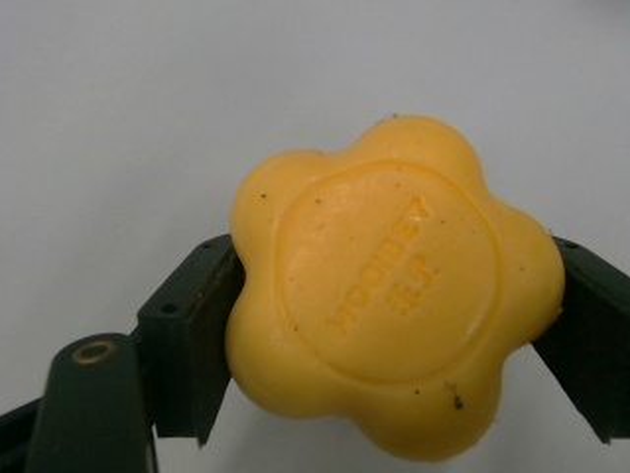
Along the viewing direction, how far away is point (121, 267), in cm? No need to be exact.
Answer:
approximately 14cm
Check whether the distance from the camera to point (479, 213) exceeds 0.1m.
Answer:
no
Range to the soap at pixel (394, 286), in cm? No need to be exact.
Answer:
approximately 7cm
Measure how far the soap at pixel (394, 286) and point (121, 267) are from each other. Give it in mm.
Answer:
approximately 109mm
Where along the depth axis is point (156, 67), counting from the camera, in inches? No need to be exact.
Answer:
approximately 7in
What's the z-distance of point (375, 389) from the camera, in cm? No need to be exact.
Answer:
approximately 7cm
